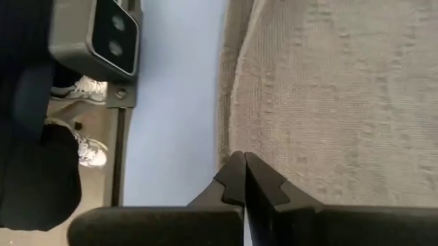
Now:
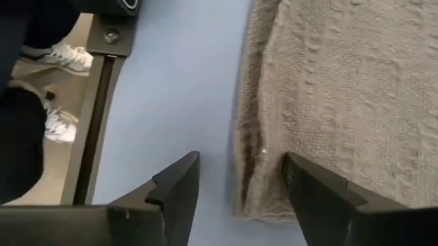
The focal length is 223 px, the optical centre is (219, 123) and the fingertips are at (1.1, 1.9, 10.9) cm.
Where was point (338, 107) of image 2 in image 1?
[292, 127]
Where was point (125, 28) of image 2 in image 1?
[130, 88]
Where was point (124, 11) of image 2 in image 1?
[126, 78]
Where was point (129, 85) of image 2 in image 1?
[140, 131]
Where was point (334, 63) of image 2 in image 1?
[285, 93]
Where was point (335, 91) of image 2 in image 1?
[288, 115]
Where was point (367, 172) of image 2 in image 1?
[319, 174]
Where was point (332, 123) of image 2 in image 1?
[288, 140]
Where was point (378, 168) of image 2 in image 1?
[328, 170]
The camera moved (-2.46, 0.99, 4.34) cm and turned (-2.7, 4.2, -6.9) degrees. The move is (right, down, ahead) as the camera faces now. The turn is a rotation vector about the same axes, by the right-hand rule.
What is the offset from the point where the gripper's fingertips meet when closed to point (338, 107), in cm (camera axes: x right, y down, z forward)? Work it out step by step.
In image 1: (292, 127)
Lens distortion: small
Corrected for the turn = (292, 127) rotated by (2.7, -4.2, 6.9) degrees = (274, 124)
Shift in x = 274 − 338 = -64 px
Pixels from centre = 274 − 219 = 55 px
Depth = (focal length × move right − pixels from centre × move ahead) ÷ shift = (223 × (-2.46) − 55 × 4.34) ÷ (-64) = (-548.58 − 238.7) ÷ (-64) = -787.28 ÷ (-64) = 12.3 cm
Right of the camera = (x − centre x) × depth ÷ focal length = (338 − 219) × 12.3 ÷ 223 = 6.6 cm
Down from the camera = (y − centre y) × depth ÷ focal length = (107 − 123) × 12.3 ÷ 223 = -0.9 cm
From the fingertips = (right, down, depth) − fingertips = (6.6, -0.9, 12.3) − (1.1, 1.9, 10.9) = (5.5, -2.8, 1.4) cm
Would the fingertips close on that exact spot? no
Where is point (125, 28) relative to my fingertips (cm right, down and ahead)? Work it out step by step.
In image 1: (130, 88)
Lens distortion: small
Corrected for the turn = (130, 88) rotated by (2.7, -4.2, 6.9) degrees = (115, 64)
Shift in y = 64 − 28 = 36 px
Pixels from centre = 64 − 123 = -59 px
Depth = (focal length × move down − pixels from centre × move ahead) ÷ shift = (223 × 0.99 − (-59) × 4.34) ÷ 36 = (220.77 − (-256.06)) ÷ 36 = 476.83 ÷ 36 = 13.2 cm
Right of the camera = (x − centre x) × depth ÷ focal length = (125 − 219) × 13.2 ÷ 223 = -5.6 cm
Down from the camera = (y − centre y) × depth ÷ focal length = (28 − 123) × 13.2 ÷ 223 = -5.6 cm
From the fingertips = (right, down, depth) − fingertips = (-5.6, -5.6, 13.2) − (1.1, 1.9, 10.9) = (-6.7, -7.5, 2.3) cm
Would the fingertips close on that exact spot? no
